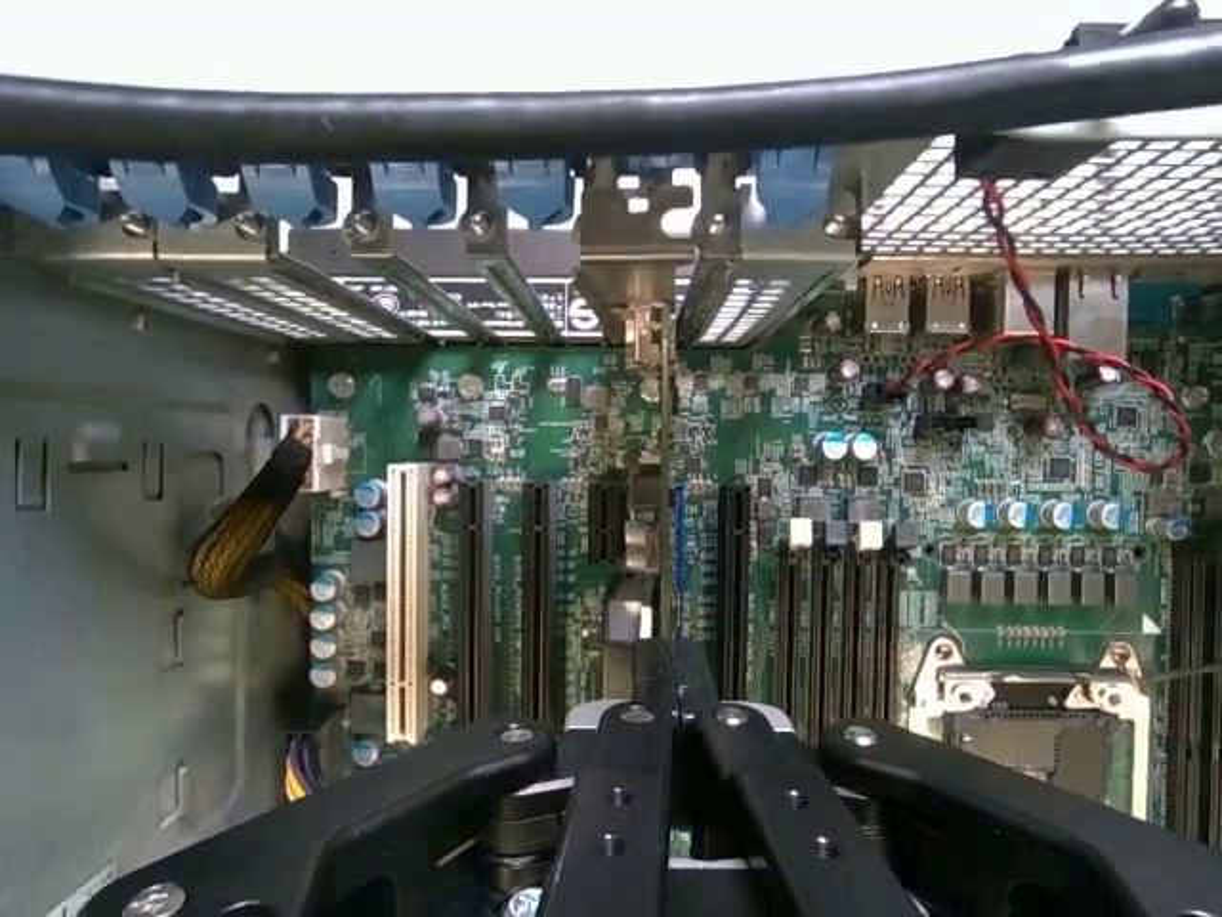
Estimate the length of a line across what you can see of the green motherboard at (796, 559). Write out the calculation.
Actual span ≈ 28.3 cm
Opposite edges: (314, 559), (1209, 559)
Span in pixels = 1209 - 314 = 895 px
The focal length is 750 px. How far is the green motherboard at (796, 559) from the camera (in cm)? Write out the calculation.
Depth = focal length * actual span / span in pixels = 750 * 28.3 / 895 = 23.7 cm
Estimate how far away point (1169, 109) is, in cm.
8.7
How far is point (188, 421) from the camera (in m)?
0.190
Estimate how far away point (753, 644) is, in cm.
23.8
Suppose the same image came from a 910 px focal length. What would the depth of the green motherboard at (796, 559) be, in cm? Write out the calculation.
Depth = focal length * actual span / span in pixels = 910 * 28.3 / 895 = 28.8 cm
